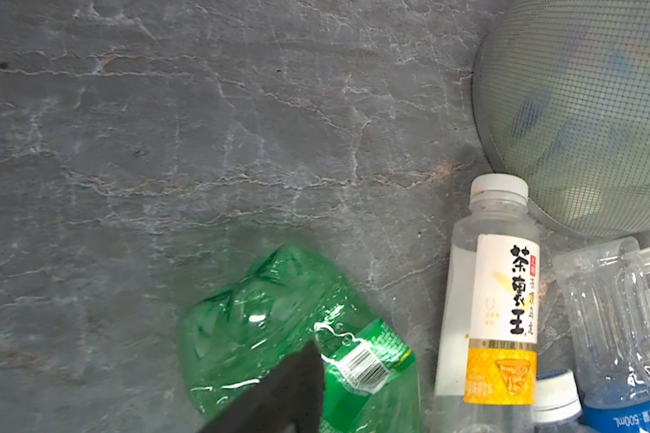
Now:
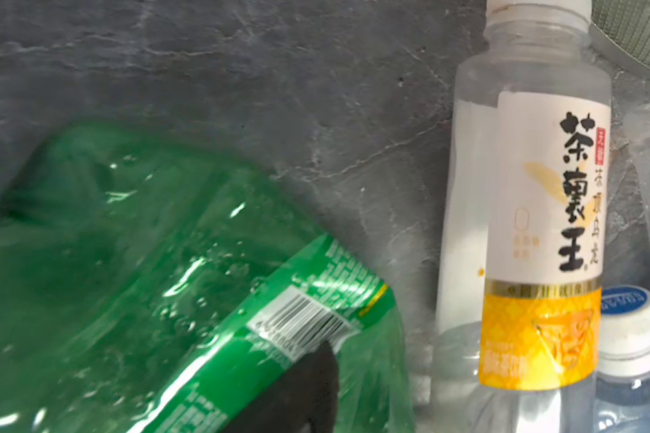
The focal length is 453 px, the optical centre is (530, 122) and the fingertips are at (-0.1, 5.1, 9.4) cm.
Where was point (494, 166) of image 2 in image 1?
[473, 274]
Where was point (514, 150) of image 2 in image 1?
[485, 265]
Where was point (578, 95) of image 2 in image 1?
[520, 236]
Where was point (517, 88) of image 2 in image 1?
[487, 232]
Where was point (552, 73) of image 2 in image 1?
[505, 225]
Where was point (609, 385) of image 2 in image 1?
[544, 431]
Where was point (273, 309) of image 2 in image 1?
[351, 356]
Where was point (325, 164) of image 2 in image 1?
[375, 282]
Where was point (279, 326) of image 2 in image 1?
[352, 368]
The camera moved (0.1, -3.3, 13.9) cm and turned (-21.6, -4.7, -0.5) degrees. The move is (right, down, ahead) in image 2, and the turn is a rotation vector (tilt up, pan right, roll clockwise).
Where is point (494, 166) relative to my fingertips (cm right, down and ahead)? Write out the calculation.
Same point in image 1: (473, 274)
Lens distortion: small, but non-square pixels can throw off triangulation
Estimated depth ~ 14.4 cm
Right of the camera = (x - centre x) * depth / focal length = (494 - 530) * 14.4 / 453 = -1.1 cm
Down from the camera = (y - centre y) * depth / focal length = (166 - 122) * 14.4 / 453 = 1.4 cm
Offset = (right, down, depth) - fingertips = (-1.1, 1.4, 14.4) - (-0.1, 5.1, 9.4) = (-1.0, -3.7, 5.0) cm
Is that point where the fingertips would close? no
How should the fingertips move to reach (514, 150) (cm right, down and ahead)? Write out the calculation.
Same point in image 1: (485, 265)
Lens distortion: small, but non-square pixels can throw off triangulation
Estimated depth ~ 14.1 cm
Right of the camera = (x - centre x) * depth / focal length = (514 - 530) * 14.1 / 453 = -0.5 cm
Down from the camera = (y - centre y) * depth / focal length = (150 - 122) * 14.1 / 453 = 0.9 cm
Offset = (right, down, depth) - fingertips = (-0.5, 0.9, 14.1) - (-0.1, 5.1, 9.4) = (-0.4, -4.2, 4.7) cm
Is that point where the fingertips would close? no
